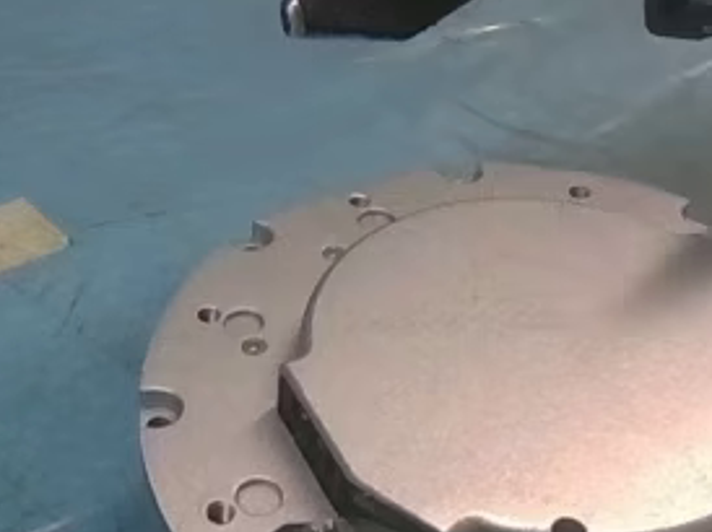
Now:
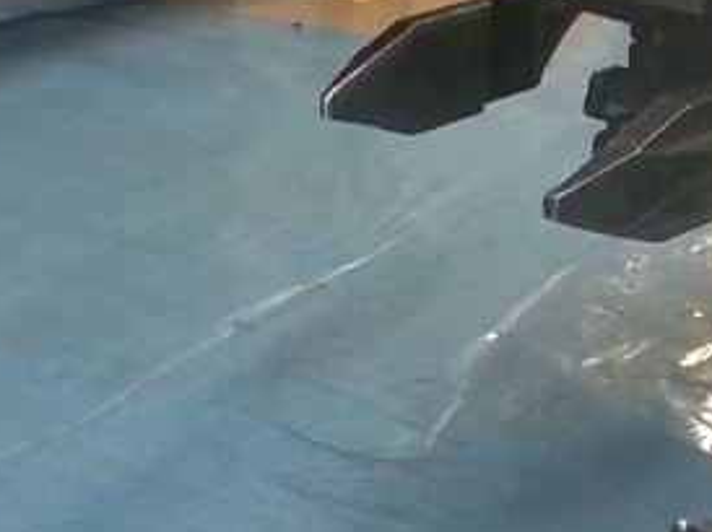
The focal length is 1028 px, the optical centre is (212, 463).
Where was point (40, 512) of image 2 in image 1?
[253, 123]
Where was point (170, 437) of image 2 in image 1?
[368, 95]
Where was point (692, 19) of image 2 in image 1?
out of view
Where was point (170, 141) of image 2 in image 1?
out of view
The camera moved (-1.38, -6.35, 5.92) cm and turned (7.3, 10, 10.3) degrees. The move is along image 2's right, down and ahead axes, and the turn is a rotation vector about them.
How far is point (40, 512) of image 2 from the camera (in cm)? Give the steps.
In image 1: (253, 123)
Lens distortion: small
With the camera's turn undone = (253, 123) rotated by (-7.3, -10, -10.3) degrees = (26, 274)
Disparity in y = 274 - 512 = -238 px
Pixels from centre = 274 - 463 = -189 px
Depth = (focal length * move down - pixels from centre * move ahead) / disparity = (1028 * (-6.35) - (-189) * 5.92) / (-238) = (-6527.8 - (-1118.88)) / (-238) = -5408.92 / (-238) = 22.7 cm
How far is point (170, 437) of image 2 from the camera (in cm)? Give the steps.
In image 1: (368, 95)
Lens distortion: small
With the camera's turn undone = (368, 95) rotated by (-7.3, -10, -10.3) degrees = (132, 233)
Disparity in y = 233 - 437 = -204 px
Pixels from centre = 233 - 463 = -230 px
Depth = (focal length * move down - pixels from centre * move ahead) / disparity = (1028 * (-6.35) - (-230) * 5.92) / (-204) = (-6527.8 - (-1361.6)) / (-204) = -5166.2 / (-204) = 25.3 cm
